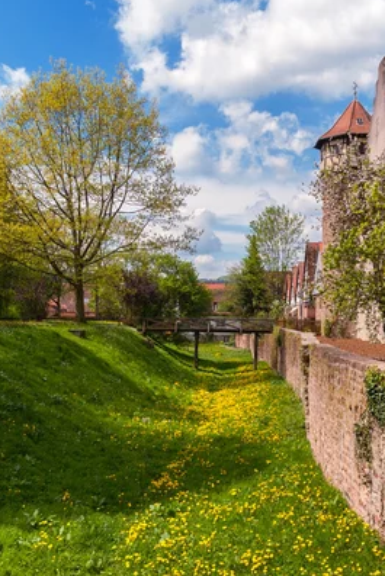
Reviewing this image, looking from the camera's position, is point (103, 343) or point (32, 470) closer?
point (32, 470)

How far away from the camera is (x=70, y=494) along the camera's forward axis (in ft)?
29.4

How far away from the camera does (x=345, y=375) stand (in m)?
8.99

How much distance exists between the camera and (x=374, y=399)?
23.7ft

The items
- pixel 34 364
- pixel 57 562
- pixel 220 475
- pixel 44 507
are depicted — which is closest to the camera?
pixel 57 562

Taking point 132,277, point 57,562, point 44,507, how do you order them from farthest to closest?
1. point 132,277
2. point 44,507
3. point 57,562

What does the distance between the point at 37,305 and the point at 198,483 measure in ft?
104

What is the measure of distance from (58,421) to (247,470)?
4.73 metres

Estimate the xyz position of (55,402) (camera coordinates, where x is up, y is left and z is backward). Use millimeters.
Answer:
(-2995, 3535, -13424)

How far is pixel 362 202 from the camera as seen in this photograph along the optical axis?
13487mm

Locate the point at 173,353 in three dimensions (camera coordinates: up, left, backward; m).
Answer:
(-4.80, 1.36, -37.42)

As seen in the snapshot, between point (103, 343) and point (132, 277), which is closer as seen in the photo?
point (103, 343)

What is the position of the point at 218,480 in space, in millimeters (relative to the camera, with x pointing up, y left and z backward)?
(-3860, -519, -10011)

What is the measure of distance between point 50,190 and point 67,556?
1943 cm

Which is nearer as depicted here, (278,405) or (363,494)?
(363,494)

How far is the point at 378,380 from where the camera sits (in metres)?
7.17

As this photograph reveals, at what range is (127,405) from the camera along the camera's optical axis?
16.2 meters

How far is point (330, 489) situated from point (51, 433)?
20.2ft

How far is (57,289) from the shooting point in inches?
1731

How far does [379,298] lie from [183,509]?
7.51 m

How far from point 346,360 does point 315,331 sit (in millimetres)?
24270

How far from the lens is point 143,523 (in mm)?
8003

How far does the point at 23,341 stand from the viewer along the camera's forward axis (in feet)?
54.6
